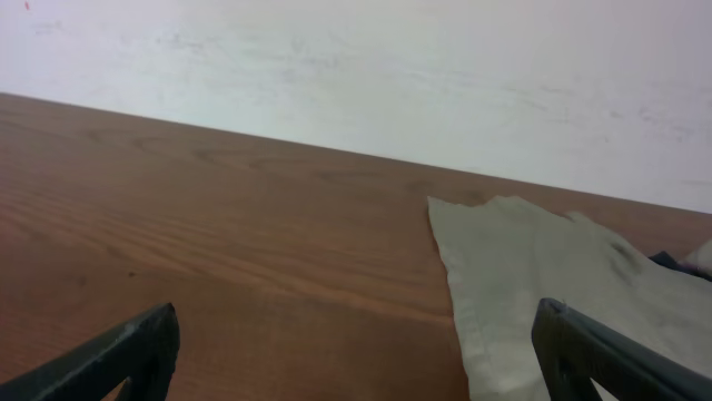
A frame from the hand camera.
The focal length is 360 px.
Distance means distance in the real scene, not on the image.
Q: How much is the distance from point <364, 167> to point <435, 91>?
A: 157 mm
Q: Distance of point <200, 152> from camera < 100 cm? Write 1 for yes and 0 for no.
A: 1
